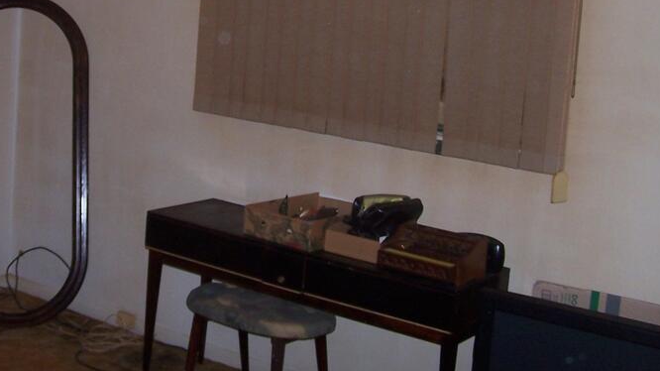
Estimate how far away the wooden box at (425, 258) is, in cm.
370.4
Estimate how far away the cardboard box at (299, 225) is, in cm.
404.5
